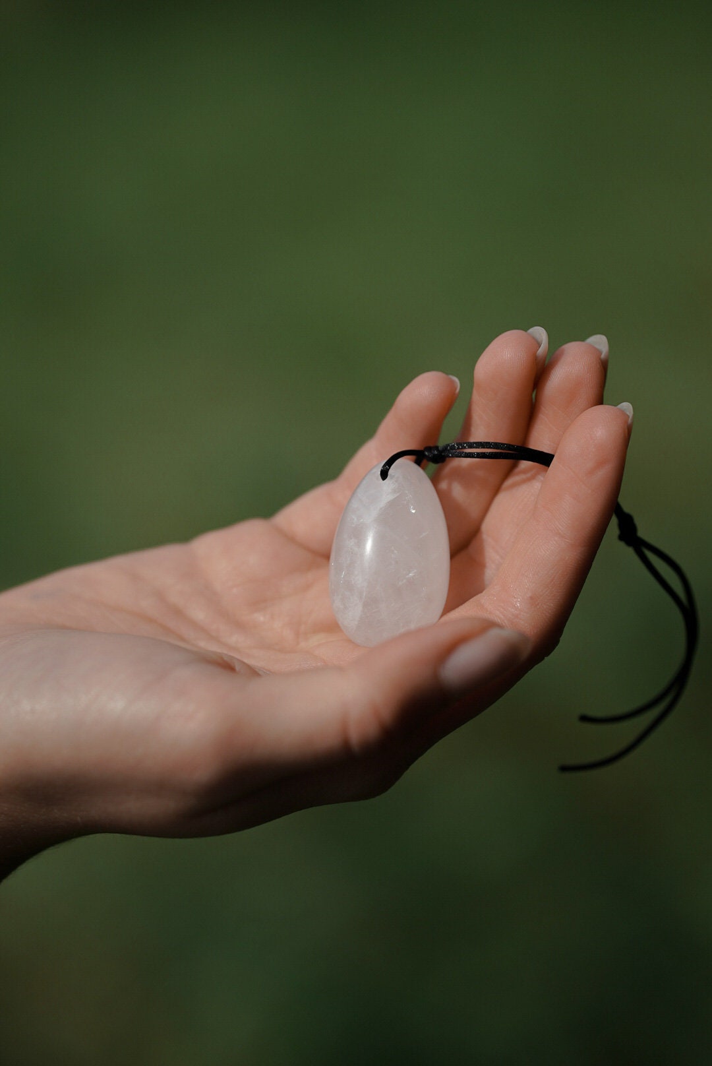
Seen from the camera, the white crystal stone lies at a depth of 26.7 centimetres.
The spot at 227,687 lies at a distance from the white crystal stone at 389,555 of about 6.6 centimetres.
The spot at 227,687 has a depth from the camera of 21.2 centimetres.
The spot at 564,749 is at a depth of 36.8 centimetres.
From the look of it, the spot at 8,774 is 23.3 centimetres from the camera.
